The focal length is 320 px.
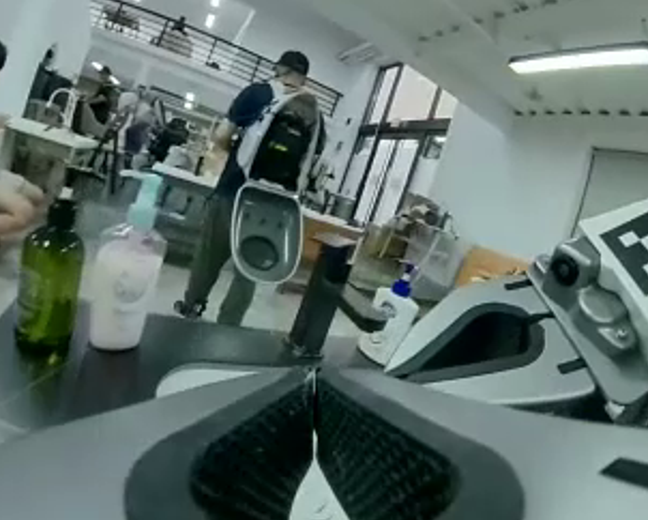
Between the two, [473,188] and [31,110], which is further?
[473,188]

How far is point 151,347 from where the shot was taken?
1.185ft

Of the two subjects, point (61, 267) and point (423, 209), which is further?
point (423, 209)

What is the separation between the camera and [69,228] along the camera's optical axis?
0.25 metres

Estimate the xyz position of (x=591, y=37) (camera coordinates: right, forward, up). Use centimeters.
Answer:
(217.7, 178.7, 167.2)

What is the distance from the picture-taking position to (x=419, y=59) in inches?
119.36

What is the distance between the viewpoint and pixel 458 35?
2501mm

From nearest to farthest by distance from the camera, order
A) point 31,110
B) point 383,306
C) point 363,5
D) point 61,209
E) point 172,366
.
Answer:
point 61,209 → point 172,366 → point 383,306 → point 31,110 → point 363,5

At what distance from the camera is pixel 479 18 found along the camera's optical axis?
219.6cm

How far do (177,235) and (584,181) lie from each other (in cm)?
440.7

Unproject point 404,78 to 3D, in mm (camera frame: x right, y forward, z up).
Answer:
(1732, 6023, 3756)

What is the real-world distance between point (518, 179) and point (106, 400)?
4713mm

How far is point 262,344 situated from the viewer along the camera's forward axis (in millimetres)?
470

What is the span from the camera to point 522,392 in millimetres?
146

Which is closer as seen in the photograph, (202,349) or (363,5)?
(202,349)

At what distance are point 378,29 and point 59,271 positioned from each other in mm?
3491

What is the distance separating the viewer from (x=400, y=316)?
0.51 meters

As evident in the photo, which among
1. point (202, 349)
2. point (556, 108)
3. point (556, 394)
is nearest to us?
point (556, 394)

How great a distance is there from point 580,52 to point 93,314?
9.625 ft

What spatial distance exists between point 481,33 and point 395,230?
3162 millimetres

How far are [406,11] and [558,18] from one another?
4.579 feet

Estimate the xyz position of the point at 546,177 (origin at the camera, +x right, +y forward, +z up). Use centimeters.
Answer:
(281.4, 356.1, 95.8)

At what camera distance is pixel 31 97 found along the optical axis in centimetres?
193.3
